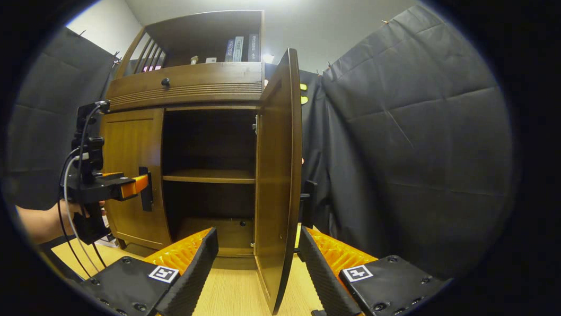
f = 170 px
| depth diff the point at x=356, y=220 - the point at x=389, y=206 | 19 cm |
| the point at x=340, y=49 z-depth | 139 cm |
| farther item, the point at x=297, y=166 vs the point at x=217, y=224 | The point at x=217, y=224 |
| measured depth of the point at x=202, y=82 | 41 cm |
